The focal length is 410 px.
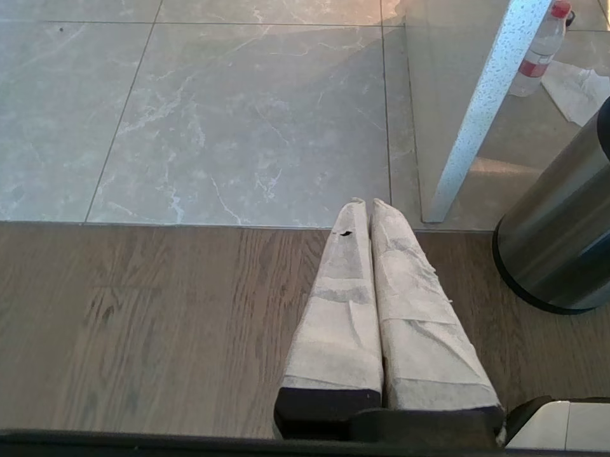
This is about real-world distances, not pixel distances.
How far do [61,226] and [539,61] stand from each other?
105.6 cm

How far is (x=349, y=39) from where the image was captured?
108.1 centimetres

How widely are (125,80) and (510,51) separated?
2.960 feet

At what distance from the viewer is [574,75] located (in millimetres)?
983

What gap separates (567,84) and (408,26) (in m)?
0.414

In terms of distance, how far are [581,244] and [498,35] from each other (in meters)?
0.323

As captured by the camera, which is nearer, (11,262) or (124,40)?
(11,262)

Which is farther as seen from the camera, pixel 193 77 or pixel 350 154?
pixel 193 77

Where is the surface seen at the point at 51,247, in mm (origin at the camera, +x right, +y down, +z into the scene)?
(-490, 37, 823)

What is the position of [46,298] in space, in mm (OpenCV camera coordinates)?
(-472, 129, 774)

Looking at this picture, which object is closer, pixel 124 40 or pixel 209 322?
pixel 209 322

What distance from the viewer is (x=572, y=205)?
0.560 metres

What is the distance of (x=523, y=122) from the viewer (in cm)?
92.4

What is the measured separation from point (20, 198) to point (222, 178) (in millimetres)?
415

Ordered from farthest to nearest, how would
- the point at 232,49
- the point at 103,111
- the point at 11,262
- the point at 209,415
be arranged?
1. the point at 232,49
2. the point at 103,111
3. the point at 11,262
4. the point at 209,415

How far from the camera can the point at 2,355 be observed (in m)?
0.729

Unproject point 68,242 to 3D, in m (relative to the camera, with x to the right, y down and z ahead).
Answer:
(-0.460, 0.028, 0.826)

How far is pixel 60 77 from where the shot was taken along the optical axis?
105.0cm

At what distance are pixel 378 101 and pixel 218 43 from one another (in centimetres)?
45.1

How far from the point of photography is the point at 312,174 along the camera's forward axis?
0.882 meters

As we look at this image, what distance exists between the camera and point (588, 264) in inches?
22.79

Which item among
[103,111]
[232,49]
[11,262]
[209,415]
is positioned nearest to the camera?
[209,415]

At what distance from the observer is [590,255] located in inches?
22.26
